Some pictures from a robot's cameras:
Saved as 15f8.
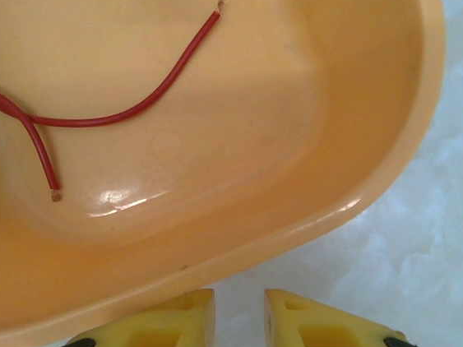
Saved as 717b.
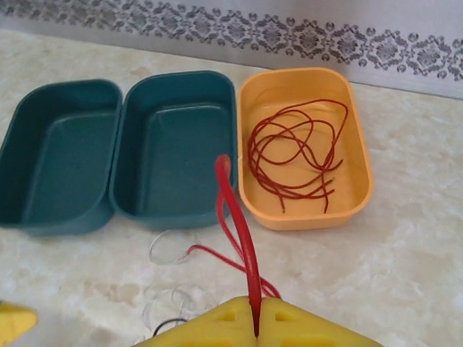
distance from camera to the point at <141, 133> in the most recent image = 55.9 centimeters.
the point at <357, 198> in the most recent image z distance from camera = 44.9 centimeters.
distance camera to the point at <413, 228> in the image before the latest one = 14.2 centimeters.
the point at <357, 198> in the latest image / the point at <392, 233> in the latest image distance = 6.4 centimeters.
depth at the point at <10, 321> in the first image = 7.1 centimeters.
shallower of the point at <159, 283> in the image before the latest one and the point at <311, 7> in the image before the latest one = The point at <159, 283> in the image before the latest one.
